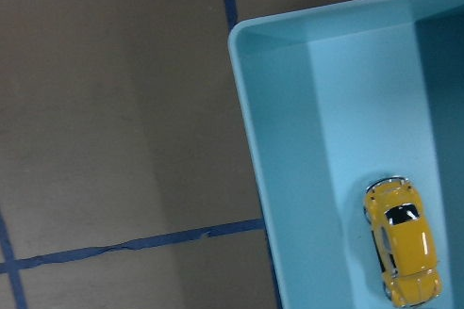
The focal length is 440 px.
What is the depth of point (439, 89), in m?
0.395
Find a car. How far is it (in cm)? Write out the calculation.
Location: (394, 211)
Edges: (386, 177), (418, 304)
Size in the image = √((418 - 386)² + (304 - 177)²) = 131 px
Actual size ≈ 11.1 cm
Depth = focal length · actual size / size in the image = 440 · 11.1 / 131 = 37.3 cm
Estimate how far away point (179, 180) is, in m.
0.397
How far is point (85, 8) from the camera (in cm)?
37.3
